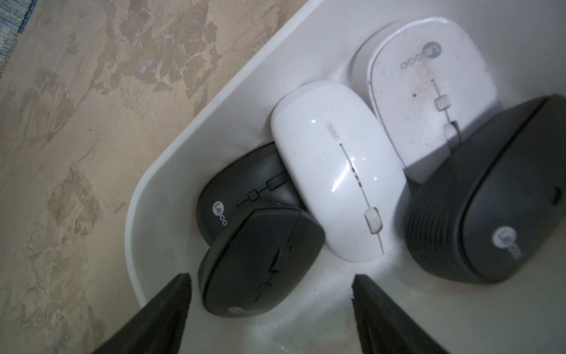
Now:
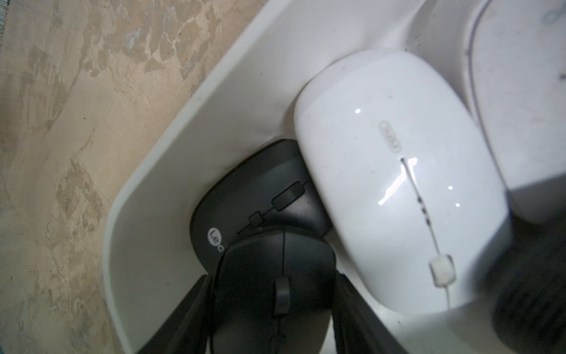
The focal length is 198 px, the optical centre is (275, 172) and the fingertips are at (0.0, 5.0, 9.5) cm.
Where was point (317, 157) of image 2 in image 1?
[288, 147]
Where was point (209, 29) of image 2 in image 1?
[212, 62]
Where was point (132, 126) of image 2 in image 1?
[137, 135]
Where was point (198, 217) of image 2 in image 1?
[206, 194]
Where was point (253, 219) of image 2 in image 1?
[250, 195]
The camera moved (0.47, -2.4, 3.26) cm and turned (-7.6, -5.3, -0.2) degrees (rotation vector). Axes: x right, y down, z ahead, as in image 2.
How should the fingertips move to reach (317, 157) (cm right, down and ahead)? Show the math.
Match in image 1: (288, 147)
Lens distortion: small
With the camera's turn undone = (288, 147) rotated by (7.6, 5.3, 0.2) degrees = (307, 119)
Parallax in y = 119 - 157 = -38 px
Pixels from centre = 119 - 172 = -53 px
Depth = (focal length * move down - pixels from centre * move ahead) / parallax = (198 * (-2.4) - (-53) * 3.26) / (-38) = (-475.2 - (-172.78)) / (-38) = -302.42 / (-38) = 8.0 cm
Right of the camera = (x - centre x) * depth / focal length = (317 - 275) * 8.0 / 198 = 1.7 cm
Down from the camera = (y - centre y) * depth / focal length = (157 - 172) * 8.0 / 198 = -0.6 cm
Offset = (right, down, depth) - fingertips = (1.7, -0.6, 8.0) - (0.0, 5.0, 9.5) = (1.7, -5.6, -1.5) cm
Between the fingers? no
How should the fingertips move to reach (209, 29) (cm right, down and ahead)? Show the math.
Match in image 1: (212, 62)
Lens distortion: small
With the camera's turn undone = (212, 62) rotated by (7.6, 5.3, 0.2) degrees = (228, 28)
Parallax in x = 228 - 209 = 19 px
Pixels from centre = 228 - 275 = -47 px
Depth = (focal length * move right - pixels from centre * move ahead) / parallax = (198 * 0.47 - (-47) * 3.26) / 19 = (93.06 - (-153.22)) / 19 = 246.28 / 19 = 13.0 cm
Right of the camera: about -4.2 cm
Down from the camera: about -8.8 cm
Offset = (right, down, depth) - fingertips = (-4.2, -8.8, 13.0) - (0.0, 5.0, 9.5) = (-4.2, -13.8, 3.5) cm
Between the fingers? no
